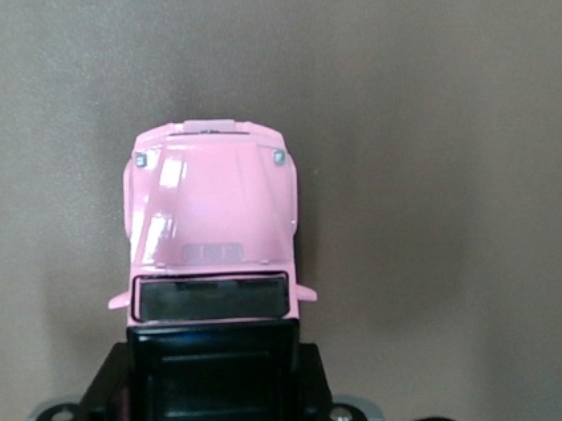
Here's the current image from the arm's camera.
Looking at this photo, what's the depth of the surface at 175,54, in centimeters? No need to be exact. About 17 cm from the camera.
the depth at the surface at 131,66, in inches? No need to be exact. I'd estimate 6 in.
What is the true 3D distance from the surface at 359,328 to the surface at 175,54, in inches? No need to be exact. It comes to 5 in.
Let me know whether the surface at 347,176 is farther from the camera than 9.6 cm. yes
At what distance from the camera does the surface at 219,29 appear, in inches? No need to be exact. 7 in from the camera.
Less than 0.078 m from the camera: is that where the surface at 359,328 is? no
